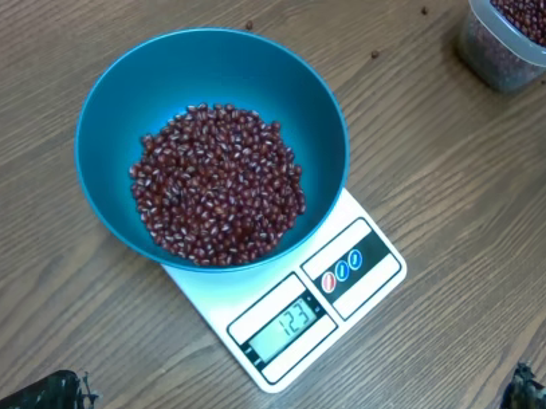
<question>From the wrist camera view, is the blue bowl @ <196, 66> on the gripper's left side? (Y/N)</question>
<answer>Y</answer>
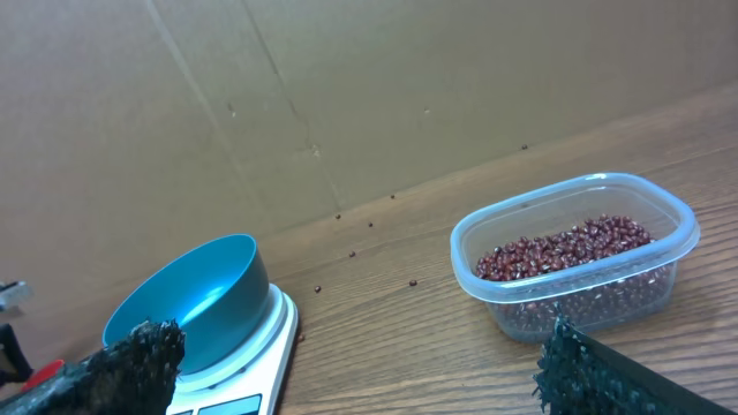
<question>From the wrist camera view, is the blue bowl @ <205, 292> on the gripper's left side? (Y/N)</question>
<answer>Y</answer>
